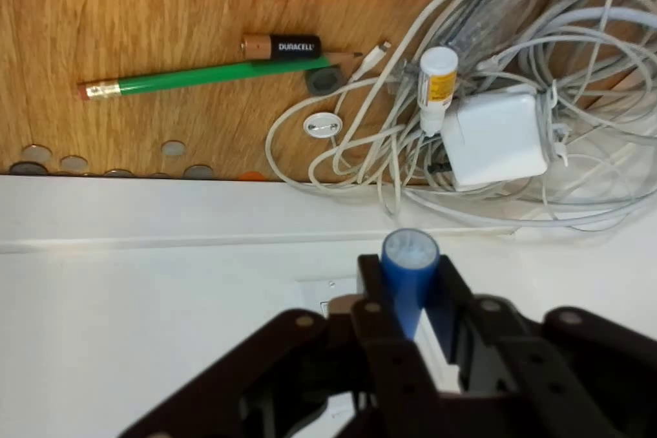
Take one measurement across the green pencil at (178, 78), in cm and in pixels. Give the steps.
Physical size ≈ 18.3 cm
Edges: (78, 93), (359, 53)
Apparent size = √((359 − 78)² + (93 − 53)²) = 284 px
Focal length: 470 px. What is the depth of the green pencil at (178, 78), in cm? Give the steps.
Depth = focal length × physical size ÷ apparent size = 470 × 18.3 ÷ 284 = 30.3 cm
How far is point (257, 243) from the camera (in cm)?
42.1
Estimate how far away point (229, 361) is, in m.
0.105
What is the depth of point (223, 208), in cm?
41.1
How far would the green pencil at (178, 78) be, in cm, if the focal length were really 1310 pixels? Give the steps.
Depth = focal length × physical size ÷ apparent size = 1310 × 18.3 ÷ 284 = 84.4 cm
